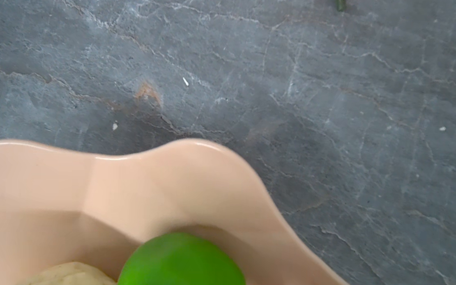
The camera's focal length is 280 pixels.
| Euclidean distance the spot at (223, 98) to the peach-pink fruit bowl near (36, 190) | 11.1 centimetres |
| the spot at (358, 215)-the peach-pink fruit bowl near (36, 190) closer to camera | the peach-pink fruit bowl near (36, 190) |
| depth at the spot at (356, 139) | 16.8 centimetres |
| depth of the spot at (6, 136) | 17.8 centimetres |
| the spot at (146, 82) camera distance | 17.7 centimetres |
